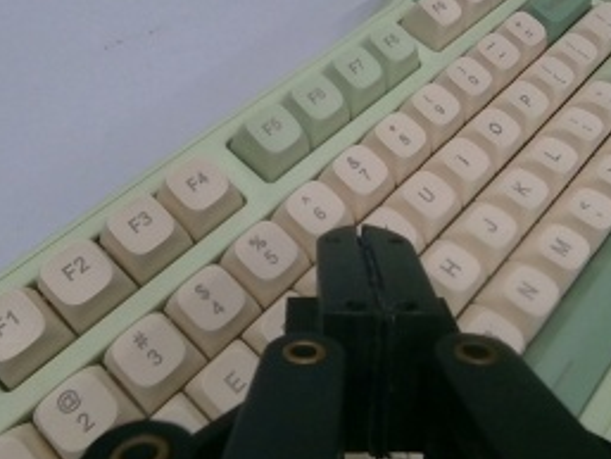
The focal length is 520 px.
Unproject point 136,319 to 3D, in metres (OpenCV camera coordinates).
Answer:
(-0.042, 0.023, 0.128)

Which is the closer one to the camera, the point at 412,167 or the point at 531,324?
the point at 531,324

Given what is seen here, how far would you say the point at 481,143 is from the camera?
166mm

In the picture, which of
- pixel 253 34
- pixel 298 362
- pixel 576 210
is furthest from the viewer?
pixel 253 34

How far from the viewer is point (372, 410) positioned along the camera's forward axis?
0.079 meters

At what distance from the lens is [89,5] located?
0.236 m

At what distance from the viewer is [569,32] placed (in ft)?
0.652

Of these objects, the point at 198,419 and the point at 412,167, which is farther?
the point at 412,167

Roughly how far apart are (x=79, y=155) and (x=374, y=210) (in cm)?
11.3

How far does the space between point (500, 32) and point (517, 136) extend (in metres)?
0.049

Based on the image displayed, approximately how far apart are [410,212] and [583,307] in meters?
0.053

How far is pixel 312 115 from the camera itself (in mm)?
157

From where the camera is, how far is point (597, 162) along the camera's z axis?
0.166 meters

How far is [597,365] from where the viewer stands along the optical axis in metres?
0.131

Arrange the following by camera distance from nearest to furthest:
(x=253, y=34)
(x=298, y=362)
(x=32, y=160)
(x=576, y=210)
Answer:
(x=298, y=362) → (x=576, y=210) → (x=32, y=160) → (x=253, y=34)

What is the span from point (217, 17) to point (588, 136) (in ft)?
0.534

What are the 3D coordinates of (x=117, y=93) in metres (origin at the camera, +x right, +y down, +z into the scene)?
(-0.075, -0.054, 0.208)

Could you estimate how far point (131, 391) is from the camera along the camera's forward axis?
116 mm

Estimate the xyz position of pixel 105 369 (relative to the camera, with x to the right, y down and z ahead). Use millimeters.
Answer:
(-48, 33, 122)

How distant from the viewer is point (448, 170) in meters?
0.157

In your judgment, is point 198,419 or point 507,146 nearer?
point 198,419

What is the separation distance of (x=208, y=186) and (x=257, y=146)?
20 millimetres

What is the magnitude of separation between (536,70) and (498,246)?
0.253 ft
